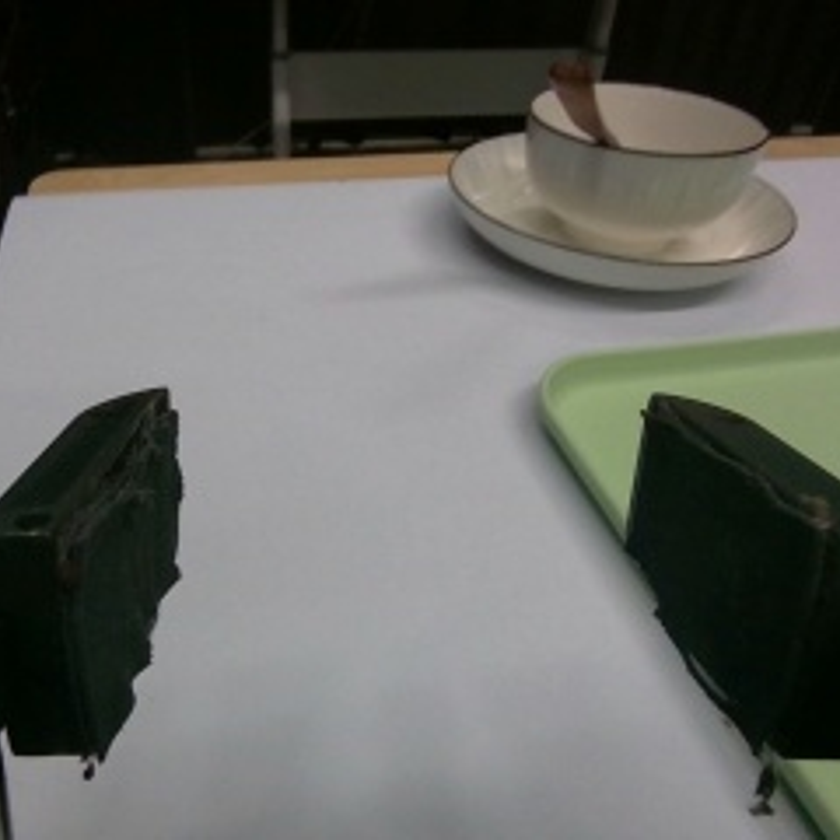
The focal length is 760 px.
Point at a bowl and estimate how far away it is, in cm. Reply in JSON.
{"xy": [631, 194], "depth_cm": 35.2}
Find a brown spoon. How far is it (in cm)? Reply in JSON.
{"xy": [568, 75], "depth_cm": 27.6}
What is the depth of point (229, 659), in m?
0.209
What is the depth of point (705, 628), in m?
0.085
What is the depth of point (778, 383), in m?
0.318
